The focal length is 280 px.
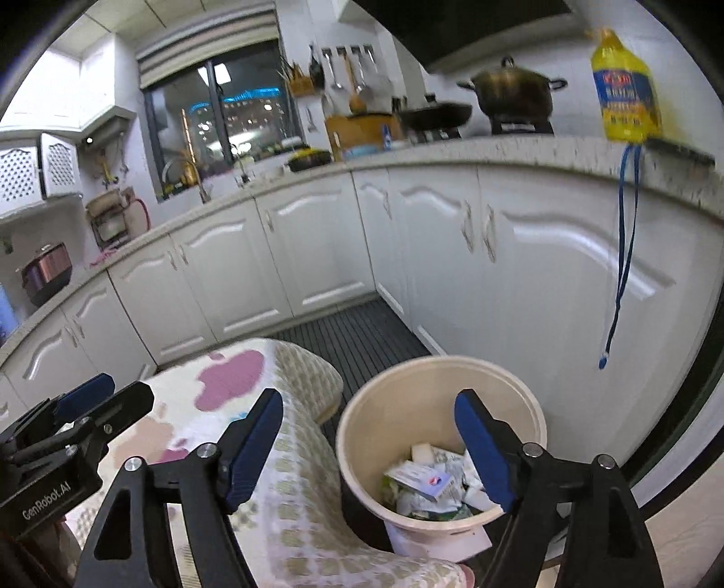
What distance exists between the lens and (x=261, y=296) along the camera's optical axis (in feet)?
4.499

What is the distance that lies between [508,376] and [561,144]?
1.067 feet

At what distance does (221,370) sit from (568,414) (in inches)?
23.52

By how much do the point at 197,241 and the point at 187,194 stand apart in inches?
24.91

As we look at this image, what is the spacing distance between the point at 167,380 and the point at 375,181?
3.039 ft

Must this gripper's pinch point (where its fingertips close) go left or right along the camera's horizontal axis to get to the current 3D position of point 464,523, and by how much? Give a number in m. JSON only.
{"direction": "right", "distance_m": 0.097}

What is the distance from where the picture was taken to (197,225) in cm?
109.1

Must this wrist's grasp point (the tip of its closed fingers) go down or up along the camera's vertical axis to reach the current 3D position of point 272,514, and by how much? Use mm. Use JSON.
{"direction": "down", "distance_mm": 136}

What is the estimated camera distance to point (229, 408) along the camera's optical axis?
12.79 inches

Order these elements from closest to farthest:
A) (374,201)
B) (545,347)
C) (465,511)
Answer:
(465,511) → (545,347) → (374,201)

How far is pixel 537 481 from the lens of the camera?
0.185 feet

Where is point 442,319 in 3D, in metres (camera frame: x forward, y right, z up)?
(0.832, 0.238, 0.007)

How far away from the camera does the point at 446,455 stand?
1.606 feet

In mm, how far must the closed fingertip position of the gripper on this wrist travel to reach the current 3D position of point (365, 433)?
294

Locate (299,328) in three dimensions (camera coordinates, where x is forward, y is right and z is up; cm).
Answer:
(146.2, -34.2, -3.9)

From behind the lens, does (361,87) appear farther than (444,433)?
Yes

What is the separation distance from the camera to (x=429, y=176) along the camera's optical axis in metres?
0.599

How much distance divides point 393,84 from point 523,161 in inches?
57.81

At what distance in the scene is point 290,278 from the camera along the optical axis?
4.509 ft

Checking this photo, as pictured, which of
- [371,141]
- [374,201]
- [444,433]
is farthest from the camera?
[371,141]

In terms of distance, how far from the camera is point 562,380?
1.272ft

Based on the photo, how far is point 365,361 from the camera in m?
1.145

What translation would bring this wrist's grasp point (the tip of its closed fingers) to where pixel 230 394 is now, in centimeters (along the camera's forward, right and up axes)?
(22.0, -18.7, -6.6)

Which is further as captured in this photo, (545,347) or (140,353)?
(140,353)

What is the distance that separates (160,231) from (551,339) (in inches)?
59.38

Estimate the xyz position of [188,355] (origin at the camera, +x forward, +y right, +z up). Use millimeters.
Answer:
(1375, -1007, -195)

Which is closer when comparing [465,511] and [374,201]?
[465,511]
